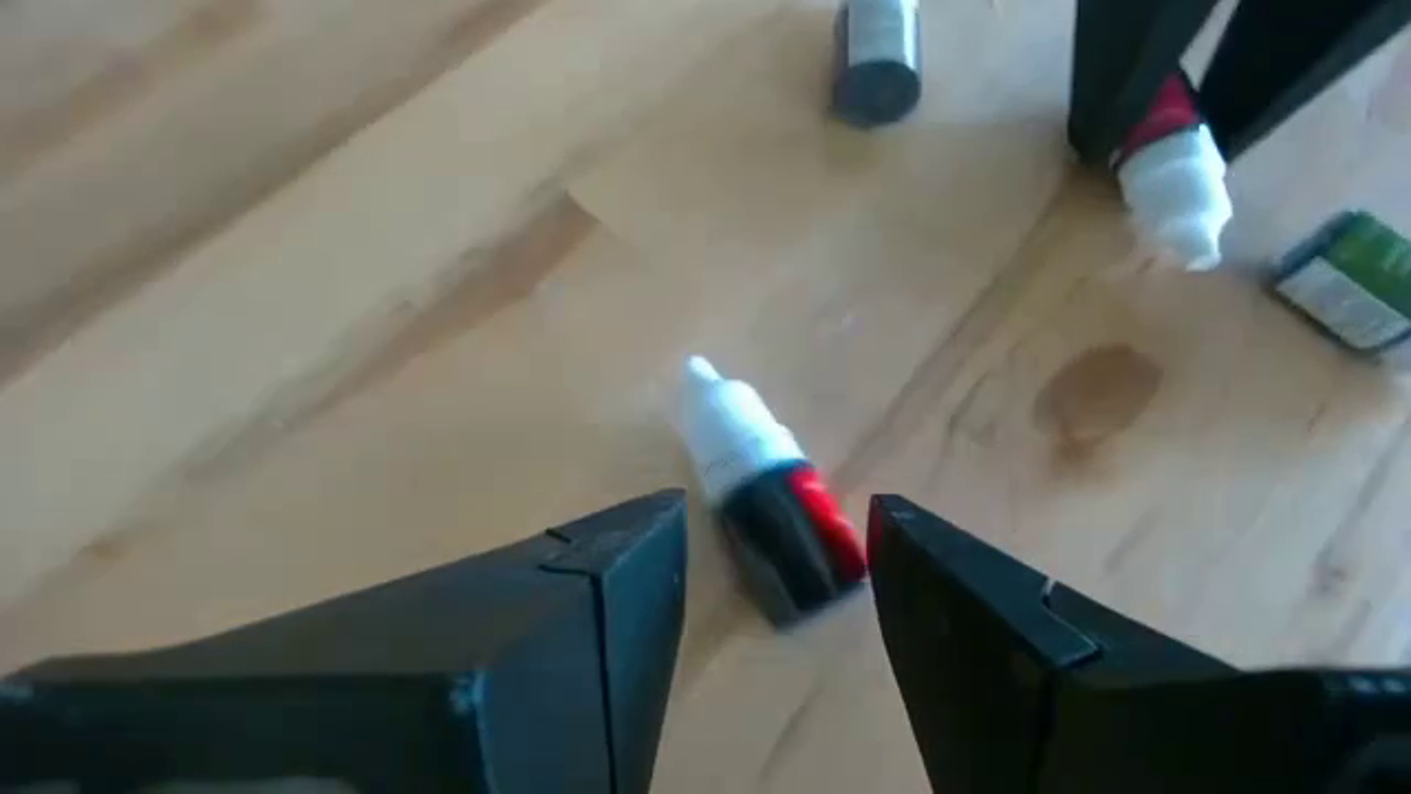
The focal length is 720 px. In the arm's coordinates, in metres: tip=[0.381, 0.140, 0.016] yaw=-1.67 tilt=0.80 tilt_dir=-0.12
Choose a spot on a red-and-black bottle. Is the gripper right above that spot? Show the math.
Red-and-black bottle: pixel (777, 506)
Going straight down, the gripper lands at: (778, 547)
Offset right in the image ~ 0.000 m
Offset up in the image ~ 0.007 m
Image right, in the arm's axes = (cos(yaw), sin(yaw)) = (cos(-1.67), sin(-1.67)) = (-0.099, -0.995)
Image up, in the arm's axes = (-sin(yaw), cos(yaw)) = (0.995, -0.099)
Move = offset right * image right + offset up * image up = 0.000 * (-0.099, -0.995) + 0.007 * (0.995, -0.099) = (0.007, -0.001) m
Goal = tip + move = (0.381, 0.140) + (0.007, -0.001) = (0.388, 0.139) m
Length of the move = sqrt(0.007**2 + (-0.001)**2) = 0.007 m
Lined up (within 0.02 m)? 0.007 < 0.02, so yes
